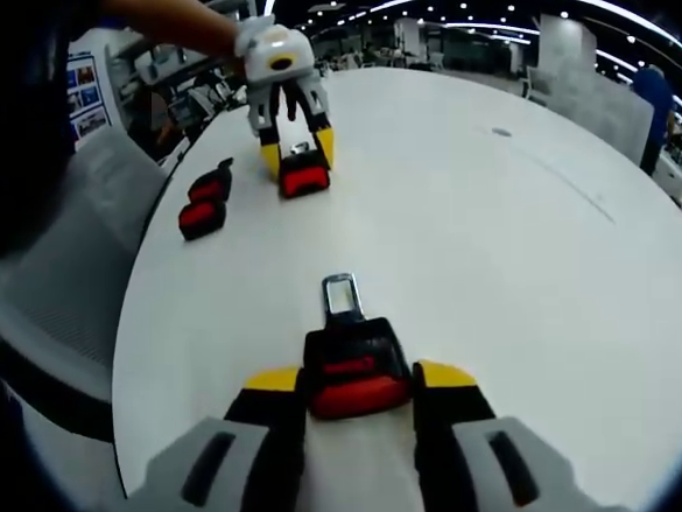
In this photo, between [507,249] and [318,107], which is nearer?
[507,249]

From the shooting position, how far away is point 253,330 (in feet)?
0.508

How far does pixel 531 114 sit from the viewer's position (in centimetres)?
46.8

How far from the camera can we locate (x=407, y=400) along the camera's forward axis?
0.099 metres

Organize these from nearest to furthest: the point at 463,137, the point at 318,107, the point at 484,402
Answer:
1. the point at 484,402
2. the point at 318,107
3. the point at 463,137

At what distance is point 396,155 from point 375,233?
0.152 m

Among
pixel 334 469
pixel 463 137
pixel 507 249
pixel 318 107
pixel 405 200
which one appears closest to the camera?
pixel 334 469

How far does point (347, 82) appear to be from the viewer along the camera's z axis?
2.800 feet

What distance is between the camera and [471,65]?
368.8 centimetres

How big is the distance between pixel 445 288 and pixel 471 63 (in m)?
6.220

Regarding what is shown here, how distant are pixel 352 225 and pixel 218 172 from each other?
0.208 m

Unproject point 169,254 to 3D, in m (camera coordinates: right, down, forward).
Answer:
(-0.191, -0.002, 0.226)

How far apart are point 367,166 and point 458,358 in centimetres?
23.4

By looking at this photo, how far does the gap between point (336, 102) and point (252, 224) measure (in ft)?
1.690

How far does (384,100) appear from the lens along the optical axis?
526mm

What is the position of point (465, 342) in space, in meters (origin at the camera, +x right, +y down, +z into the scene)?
(0.074, 0.052, 0.128)

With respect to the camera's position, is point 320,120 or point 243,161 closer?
point 320,120

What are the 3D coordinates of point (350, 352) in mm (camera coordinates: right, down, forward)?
(4, 47, 113)

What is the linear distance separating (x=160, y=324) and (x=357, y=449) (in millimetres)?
182

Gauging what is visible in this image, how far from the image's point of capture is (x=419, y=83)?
0.738 metres

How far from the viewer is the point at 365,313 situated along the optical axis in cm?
15.3

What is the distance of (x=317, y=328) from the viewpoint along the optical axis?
5.93 inches
